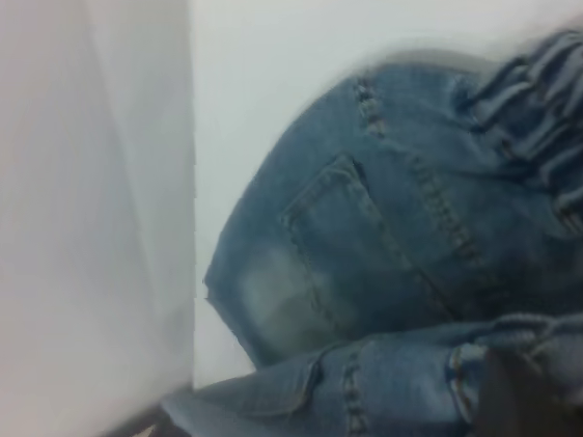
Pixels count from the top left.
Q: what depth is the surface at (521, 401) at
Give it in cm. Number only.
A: 9.7
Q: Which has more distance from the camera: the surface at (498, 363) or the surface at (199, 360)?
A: surface at (199, 360)
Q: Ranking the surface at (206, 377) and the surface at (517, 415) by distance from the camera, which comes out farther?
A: surface at (206, 377)
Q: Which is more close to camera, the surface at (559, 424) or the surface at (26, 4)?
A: surface at (559, 424)
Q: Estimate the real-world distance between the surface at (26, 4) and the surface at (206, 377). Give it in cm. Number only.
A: 54.0
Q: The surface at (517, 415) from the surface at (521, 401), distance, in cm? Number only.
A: 0.4
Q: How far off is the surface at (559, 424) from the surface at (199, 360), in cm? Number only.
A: 71.5
